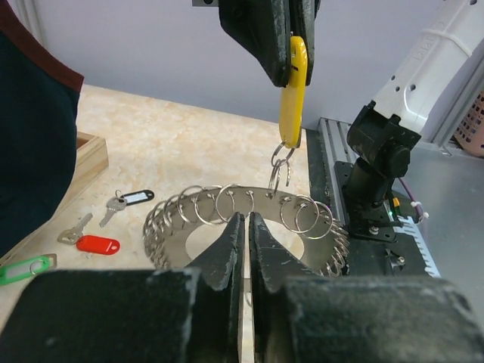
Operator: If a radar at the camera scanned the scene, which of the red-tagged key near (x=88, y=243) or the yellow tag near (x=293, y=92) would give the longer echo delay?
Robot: the red-tagged key
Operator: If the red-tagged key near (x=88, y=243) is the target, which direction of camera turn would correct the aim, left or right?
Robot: left
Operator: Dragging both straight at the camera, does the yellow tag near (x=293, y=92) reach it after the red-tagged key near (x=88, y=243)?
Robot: no
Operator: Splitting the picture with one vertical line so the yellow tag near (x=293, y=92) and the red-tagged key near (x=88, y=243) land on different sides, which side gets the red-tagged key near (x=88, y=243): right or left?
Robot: left
